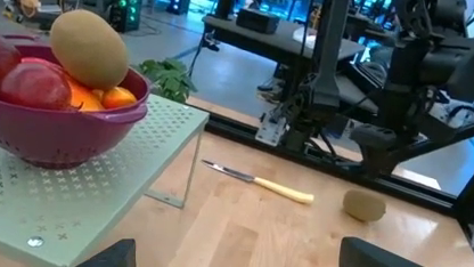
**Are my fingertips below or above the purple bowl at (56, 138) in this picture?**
below

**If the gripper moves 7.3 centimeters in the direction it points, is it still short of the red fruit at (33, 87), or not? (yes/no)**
yes

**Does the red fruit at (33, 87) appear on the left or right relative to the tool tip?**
left

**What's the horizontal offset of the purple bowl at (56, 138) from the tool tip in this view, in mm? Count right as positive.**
-111

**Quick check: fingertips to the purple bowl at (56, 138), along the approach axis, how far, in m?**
0.153

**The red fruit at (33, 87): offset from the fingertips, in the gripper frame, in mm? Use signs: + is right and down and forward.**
(-121, -34, 151)

